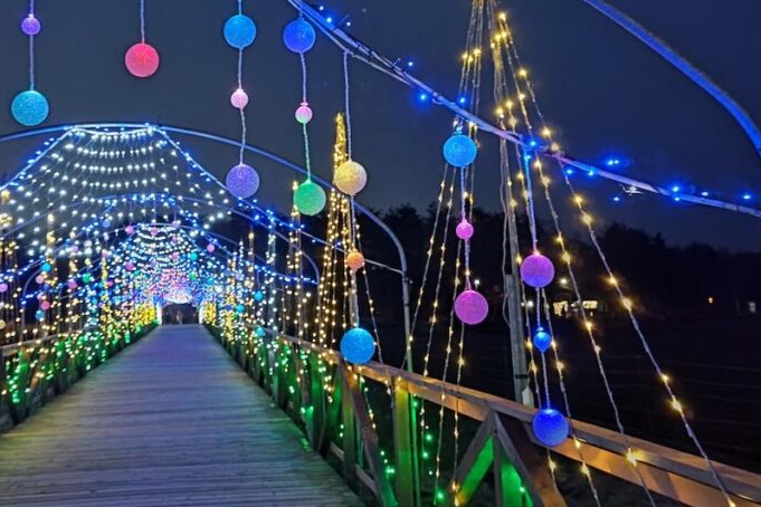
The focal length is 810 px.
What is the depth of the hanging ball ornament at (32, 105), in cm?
357.8
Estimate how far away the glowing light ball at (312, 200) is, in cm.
414.8
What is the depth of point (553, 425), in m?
2.67
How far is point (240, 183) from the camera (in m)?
4.08
